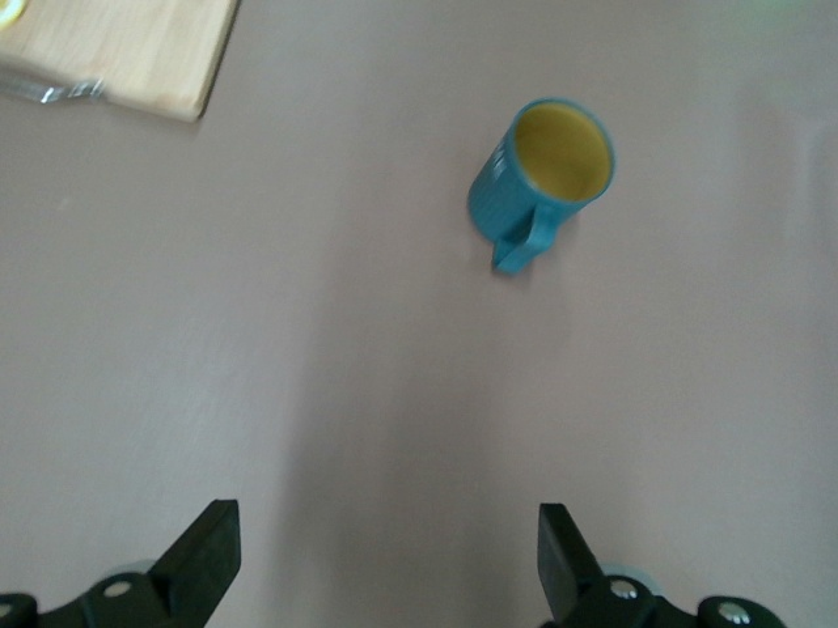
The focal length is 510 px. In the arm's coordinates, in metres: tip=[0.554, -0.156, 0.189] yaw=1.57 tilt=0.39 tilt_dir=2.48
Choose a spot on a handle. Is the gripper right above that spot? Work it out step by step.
Handle: pixel (528, 241)
Going straight down, the gripper lands at: (342, 469)
Gap right in the image ≈ 0.119 m
Gap up in the image ≈ 0.150 m
Image right, in the arm's axes = (cos(yaw), sin(yaw)) = (cos(1.57), sin(1.57)) = (0.001, 1.000)
Image up, in the arm's axes = (-sin(yaw), cos(yaw)) = (-1.000, 0.001)
Move = gap right * image right + gap up * image up = 0.119 * (0.001, 1.000) + 0.150 * (-1.000, 0.001) = (-0.150, 0.119) m
Target = tip + move = (0.554, -0.156) + (-0.150, 0.119) = (0.404, -0.037) m
Distance to move = sqrt((-0.150)^2 + 0.119^2) = 0.191 m
Lined up (within 0.02 m)? 0.191 >= 0.02, so no
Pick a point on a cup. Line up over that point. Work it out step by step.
Cup: pixel (551, 164)
Going straight down, the gripper lands at: (342, 469)
Gap right in the image ≈ 0.152 m
Gap up in the image ≈ 0.221 m
Image right, in the arm's axes = (cos(yaw), sin(yaw)) = (cos(1.57), sin(1.57)) = (0.001, 1.000)
Image up, in the arm's axes = (-sin(yaw), cos(yaw)) = (-1.000, 0.001)
Move = gap right * image right + gap up * image up = 0.152 * (0.001, 1.000) + 0.221 * (-1.000, 0.001) = (-0.221, 0.152) m
Target = tip + move = (0.554, -0.156) + (-0.221, 0.152) = (0.333, -0.004) m
Distance to move = sqrt((-0.221)^2 + 0.152^2) = 0.268 m
Already lined up (within 0.02 m)? 0.268 >= 0.02, so no
